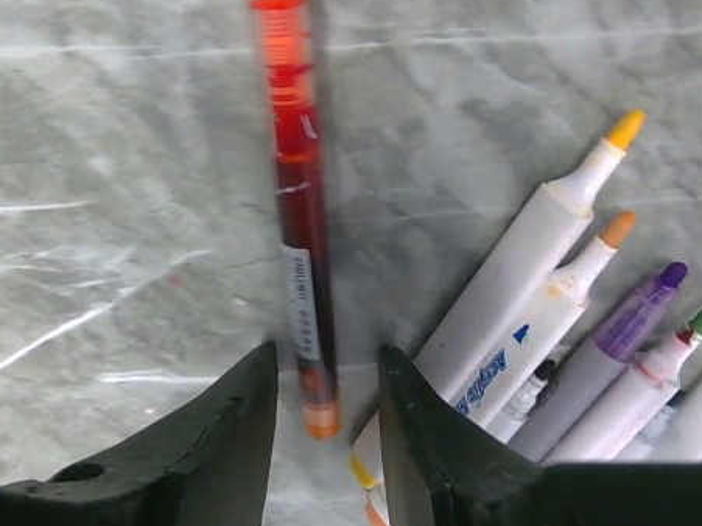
Determine the distance from the surface at (30, 73) to the surface at (489, 14). I need it in mm.
82 mm

distance camera the surface at (259, 30)
I need it in mm.
107 mm

does the camera sit more than 270 mm from the surface at (30, 73)
(Y/N)
N

Next: the surface at (352, 490) or the surface at (428, 212), which is closer to the camera?
the surface at (428, 212)

What's the range from the camera to the surface at (528, 389)? I need it in mm.
150 mm

Range to the surface at (489, 14)? I need it in mm.
107 mm

